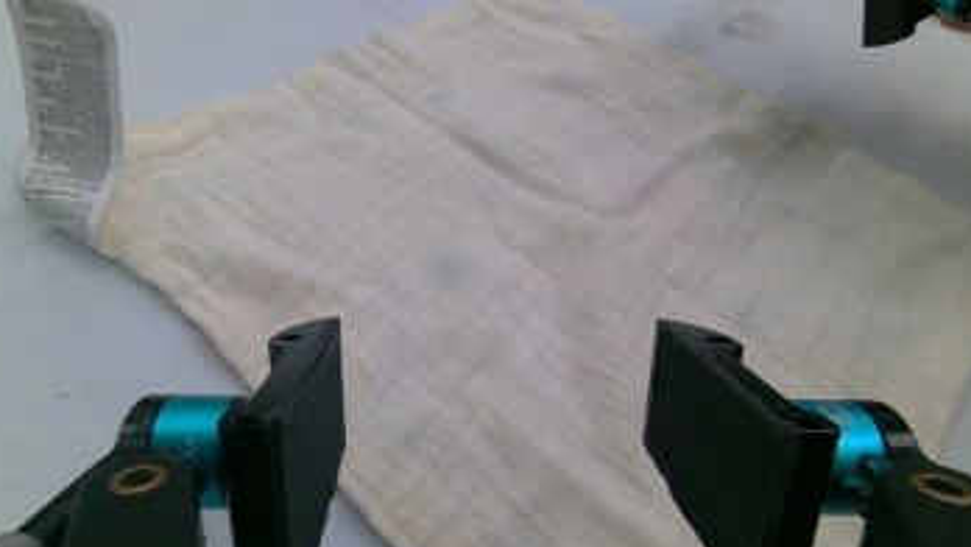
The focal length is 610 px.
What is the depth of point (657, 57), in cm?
33.3
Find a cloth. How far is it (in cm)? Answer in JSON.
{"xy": [500, 188], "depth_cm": 24.6}
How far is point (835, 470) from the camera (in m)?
0.072
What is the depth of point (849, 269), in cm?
25.1
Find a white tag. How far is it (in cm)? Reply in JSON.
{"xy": [71, 168], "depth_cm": 19.3}
